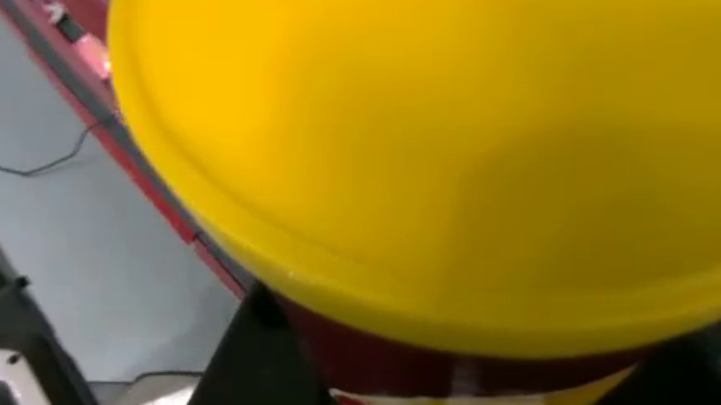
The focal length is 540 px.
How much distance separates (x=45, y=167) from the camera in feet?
4.575

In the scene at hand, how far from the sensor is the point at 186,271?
1.223 m

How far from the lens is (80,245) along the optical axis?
1295mm

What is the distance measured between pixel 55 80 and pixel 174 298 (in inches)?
28.68

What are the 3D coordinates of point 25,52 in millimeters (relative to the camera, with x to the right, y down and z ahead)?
(-934, -421, 1553)

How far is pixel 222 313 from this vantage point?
3.846 feet

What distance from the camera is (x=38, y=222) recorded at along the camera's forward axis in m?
1.337

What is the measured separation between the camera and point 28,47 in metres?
1.546

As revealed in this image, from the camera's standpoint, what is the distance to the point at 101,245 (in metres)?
1.286

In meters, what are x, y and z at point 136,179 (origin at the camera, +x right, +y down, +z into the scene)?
(-0.535, -0.056, 1.329)

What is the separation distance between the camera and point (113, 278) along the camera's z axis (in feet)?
4.094

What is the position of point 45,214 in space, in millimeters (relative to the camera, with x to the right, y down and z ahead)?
(-753, 27, 1342)

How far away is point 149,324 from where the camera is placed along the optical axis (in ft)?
3.900
